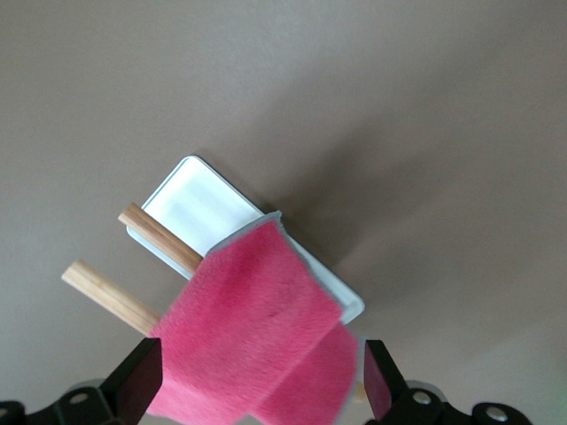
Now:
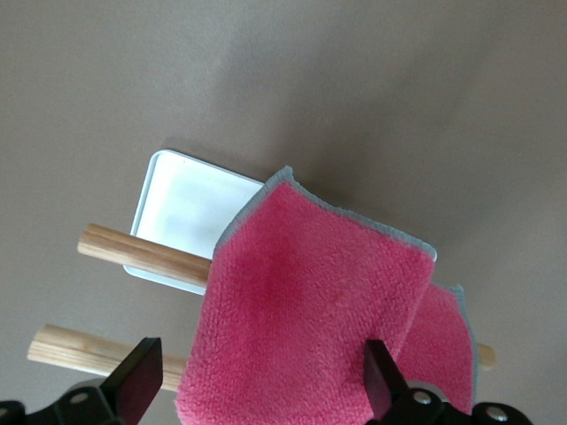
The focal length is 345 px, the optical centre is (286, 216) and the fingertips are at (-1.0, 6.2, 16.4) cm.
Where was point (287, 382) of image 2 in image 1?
[220, 357]
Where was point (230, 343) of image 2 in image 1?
[195, 317]
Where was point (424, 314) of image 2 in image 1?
[329, 346]
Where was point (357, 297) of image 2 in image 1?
[286, 319]
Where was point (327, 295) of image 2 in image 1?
[268, 310]
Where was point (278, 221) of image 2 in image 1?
[257, 247]
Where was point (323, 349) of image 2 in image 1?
[251, 344]
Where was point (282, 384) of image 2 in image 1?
[217, 357]
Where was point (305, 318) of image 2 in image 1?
[248, 319]
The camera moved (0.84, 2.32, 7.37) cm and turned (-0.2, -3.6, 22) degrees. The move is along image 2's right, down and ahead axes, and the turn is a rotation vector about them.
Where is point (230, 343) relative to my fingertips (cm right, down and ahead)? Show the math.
In image 1: (195, 317)
Lens distortion: small
Corrected for the turn = (195, 317) rotated by (0.2, 3.6, -22) degrees = (261, 337)
Parallax in x = 261 - 230 = 31 px
Pixels from centre = 261 - 286 = -25 px
Depth = (focal length × move right - pixels from centre × move ahead) / parallax = (345 × 0.84 - (-25) × 7.37) / 31 = (289.8 - (-184.25)) / 31 = 474.05 / 31 = 15.3 cm
Right of the camera = (x - centre x) × depth / focal length = (230 - 286) × 15.3 / 345 = -2.5 cm
Down from the camera = (y - centre y) × depth / focal length = (343 - 216) × 15.3 / 345 = 5.6 cm
From the fingertips = (right, down, depth) - fingertips = (-2.5, 5.6, 15.3) - (-1.0, 6.2, 16.4) = (-1.5, -0.6, -1.1) cm
Between the fingers? yes
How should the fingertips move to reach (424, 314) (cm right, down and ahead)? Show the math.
In image 1: (329, 346)
Lens distortion: small
Corrected for the turn = (329, 346) rotated by (0.2, 3.6, -22) degrees = (397, 316)
Parallax in x = 397 - 424 = -27 px
Pixels from centre = 397 - 286 = 111 px
Depth = (focal length × move right - pixels from centre × move ahead) / parallax = (345 × 0.84 - 111 × 7.37) / (-27) = (289.8 - 818.07) / (-27) = -528.27 / (-27) = 19.6 cm
Right of the camera = (x - centre x) × depth / focal length = (424 - 286) × 19.6 / 345 = 7.8 cm
Down from the camera = (y - centre y) × depth / focal length = (314 - 216) × 19.6 / 345 = 5.6 cm
From the fingertips = (right, down, depth) - fingertips = (7.8, 5.6, 19.6) - (-1.0, 6.2, 16.4) = (8.8, -0.6, 3.2) cm
Between the fingers? no
